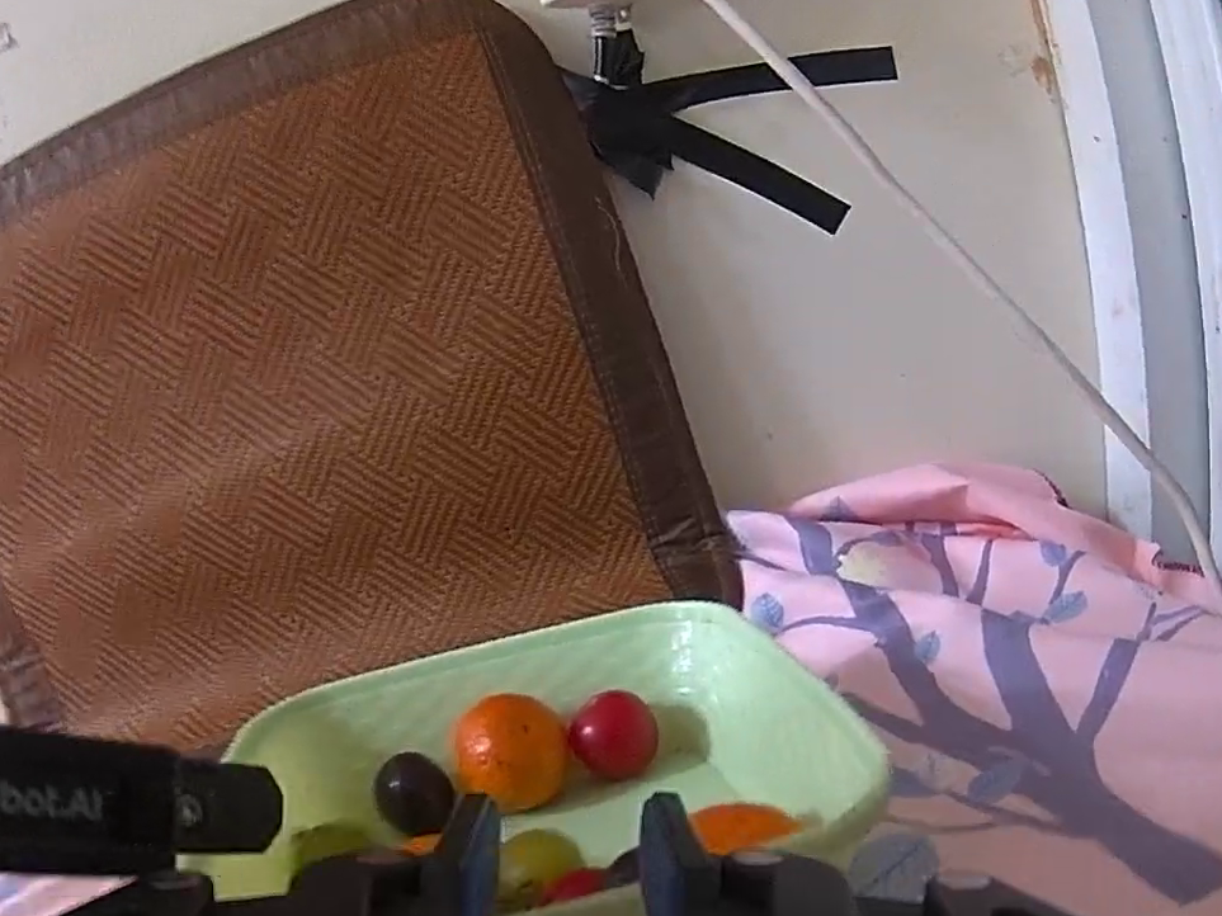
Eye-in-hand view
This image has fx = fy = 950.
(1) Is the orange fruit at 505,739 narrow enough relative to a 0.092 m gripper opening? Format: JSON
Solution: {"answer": true}
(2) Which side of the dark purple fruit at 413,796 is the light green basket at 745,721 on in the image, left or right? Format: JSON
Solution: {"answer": "right"}
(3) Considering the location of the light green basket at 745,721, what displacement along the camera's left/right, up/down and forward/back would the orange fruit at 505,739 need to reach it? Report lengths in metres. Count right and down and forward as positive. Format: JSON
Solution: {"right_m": 0.077, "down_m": -0.007, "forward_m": -0.010}
